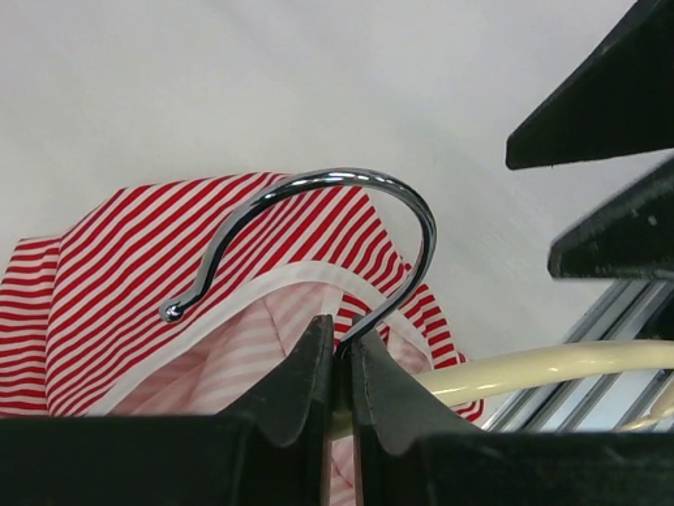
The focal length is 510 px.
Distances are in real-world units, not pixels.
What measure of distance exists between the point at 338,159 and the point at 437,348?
17.2cm

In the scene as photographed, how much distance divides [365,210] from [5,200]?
0.26 m

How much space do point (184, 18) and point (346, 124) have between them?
0.17m

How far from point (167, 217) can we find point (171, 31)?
0.20 meters

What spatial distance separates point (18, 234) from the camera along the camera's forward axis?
1.178 ft

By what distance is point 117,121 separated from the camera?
1.315 ft

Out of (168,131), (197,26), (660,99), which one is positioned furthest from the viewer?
(197,26)

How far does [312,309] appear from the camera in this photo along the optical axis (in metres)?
0.30

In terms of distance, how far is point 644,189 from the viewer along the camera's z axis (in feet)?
0.42

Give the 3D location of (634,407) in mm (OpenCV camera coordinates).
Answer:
(223, 116, 375)

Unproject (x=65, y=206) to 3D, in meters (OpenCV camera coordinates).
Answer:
(-0.198, -0.034, 0.371)

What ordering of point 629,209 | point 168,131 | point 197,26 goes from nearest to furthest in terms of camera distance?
point 629,209 < point 168,131 < point 197,26

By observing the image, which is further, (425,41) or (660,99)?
(425,41)

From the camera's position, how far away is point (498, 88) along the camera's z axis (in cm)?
46.7

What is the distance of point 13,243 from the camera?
0.36 meters

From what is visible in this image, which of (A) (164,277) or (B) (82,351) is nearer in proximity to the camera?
(B) (82,351)

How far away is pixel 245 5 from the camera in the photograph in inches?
18.06

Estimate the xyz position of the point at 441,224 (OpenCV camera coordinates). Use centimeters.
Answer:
(8.4, -2.2, 40.9)

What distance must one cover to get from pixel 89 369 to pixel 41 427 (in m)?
0.26

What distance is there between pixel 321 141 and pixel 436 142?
0.10 m

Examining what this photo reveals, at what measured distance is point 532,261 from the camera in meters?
0.41

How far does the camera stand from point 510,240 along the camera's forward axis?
0.41m

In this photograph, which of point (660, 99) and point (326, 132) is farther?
point (326, 132)
